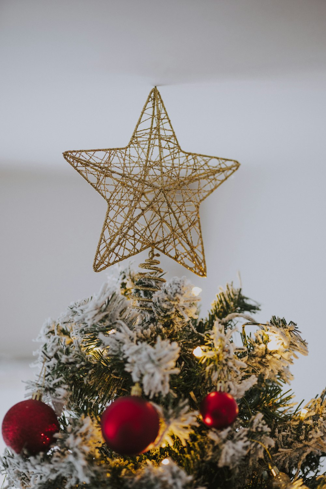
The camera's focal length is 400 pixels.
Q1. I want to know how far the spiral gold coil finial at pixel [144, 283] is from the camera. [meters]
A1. About 0.41 m from the camera.

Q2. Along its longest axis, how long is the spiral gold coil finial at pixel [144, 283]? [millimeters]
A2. Maybe 63 mm.

